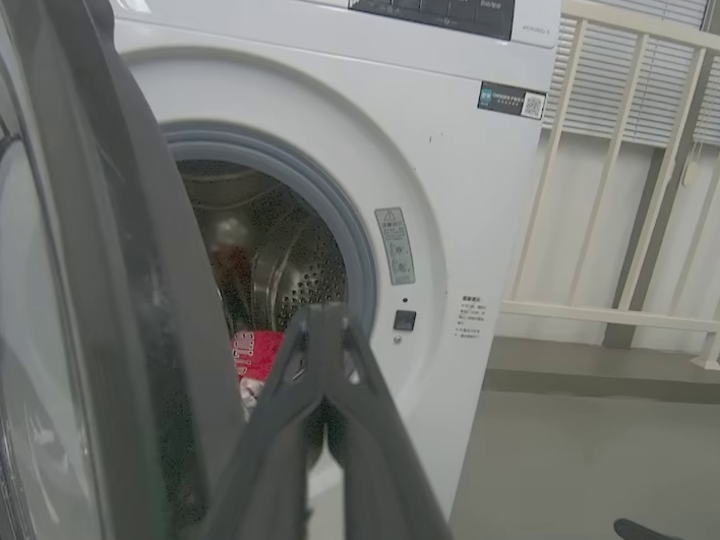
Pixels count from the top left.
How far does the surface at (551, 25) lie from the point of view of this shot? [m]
0.47 m
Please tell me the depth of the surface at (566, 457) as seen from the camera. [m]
1.21 m
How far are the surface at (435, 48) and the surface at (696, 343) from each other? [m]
1.88 m
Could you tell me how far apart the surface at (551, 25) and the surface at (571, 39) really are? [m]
1.16 m
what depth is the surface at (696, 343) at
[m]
1.86 m
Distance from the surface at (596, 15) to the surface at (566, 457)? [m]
1.19 m
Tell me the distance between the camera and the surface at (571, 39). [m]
1.45 m
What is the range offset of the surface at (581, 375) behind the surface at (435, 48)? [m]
1.10 m
